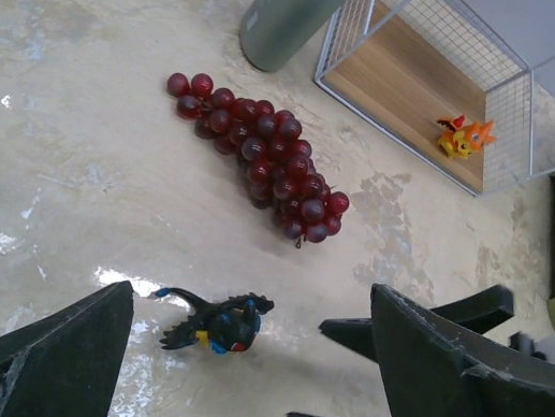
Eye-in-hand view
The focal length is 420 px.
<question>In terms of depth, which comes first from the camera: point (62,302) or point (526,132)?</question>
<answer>point (62,302)</answer>
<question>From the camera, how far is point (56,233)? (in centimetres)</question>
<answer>30.3</answer>
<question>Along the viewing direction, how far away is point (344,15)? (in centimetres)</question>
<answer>53.5</answer>
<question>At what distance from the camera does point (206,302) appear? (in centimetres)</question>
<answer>34.1</answer>
